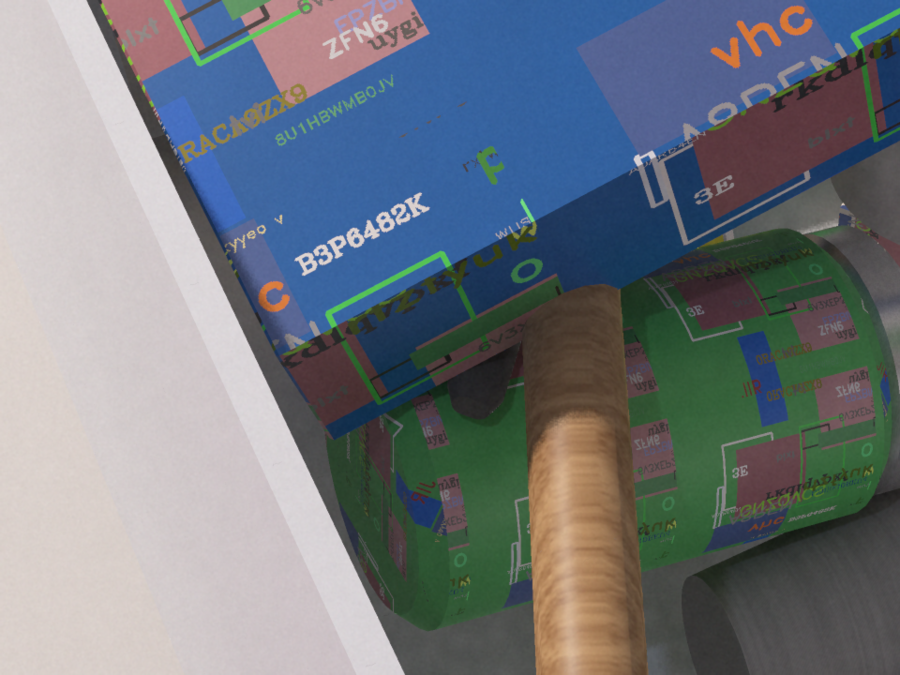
So which is further, point (727, 234) or the jar at (712, 427)?
Answer: point (727, 234)
camera to point (16, 169) distance pls
[cm]
Answer: 92.3cm
Can you estimate how far point (492, 40) is from the jar at (712, 427) (cm)?
Answer: 12.2cm
Let me know the depth of point (680, 251). [cm]
Answer: 75.2cm
At what distance from the camera does point (561, 249) appear (cm)?
Answer: 72.3cm
How far does point (262, 142) lie from the point of view of this shot (cm)?
Answer: 72.8cm
ok so point (696, 602) and point (492, 40), which one is further away from the camera in this shot
Answer: point (696, 602)
Measure point (561, 249) to point (680, 251), straight line. [cm]
Answer: 4.2cm
